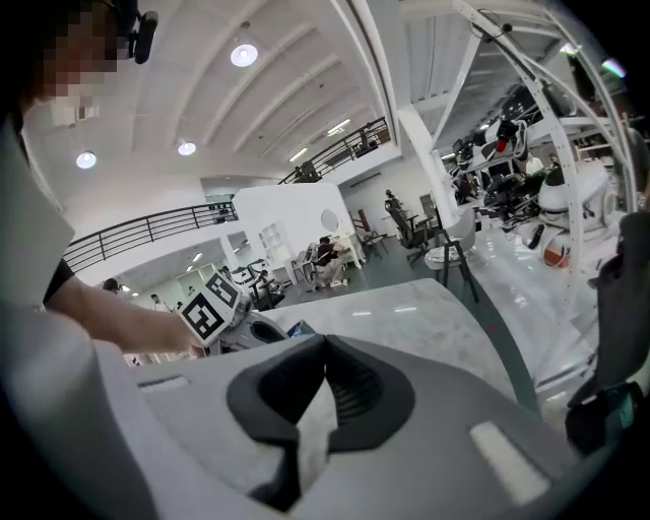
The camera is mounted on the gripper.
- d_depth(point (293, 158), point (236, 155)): 1.9 meters
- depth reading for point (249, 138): 5.3 meters
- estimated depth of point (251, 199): 4.8 meters
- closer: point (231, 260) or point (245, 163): point (231, 260)
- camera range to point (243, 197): 5.0 meters
